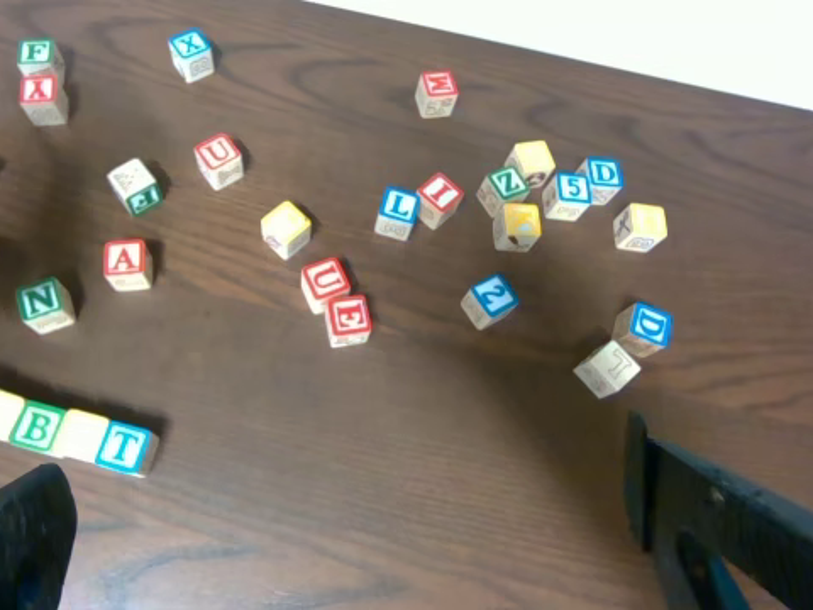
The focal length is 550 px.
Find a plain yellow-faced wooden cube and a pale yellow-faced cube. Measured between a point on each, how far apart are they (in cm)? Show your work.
Plain yellow-faced wooden cube: pixel (287, 226), depth ≈ 44.5 cm
Pale yellow-faced cube: pixel (641, 221), depth ≈ 47.5 cm
Difference across the image ≈ 30.5 cm
Depth difference = 47.5 - 44.5 = 3.0 cm
Distance = √(difference across the image² + depth difference²) = √(30.5² + 3.0²) = 30.6 cm
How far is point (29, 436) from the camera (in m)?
0.37
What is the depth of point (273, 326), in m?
0.45
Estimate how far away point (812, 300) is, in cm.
49.5
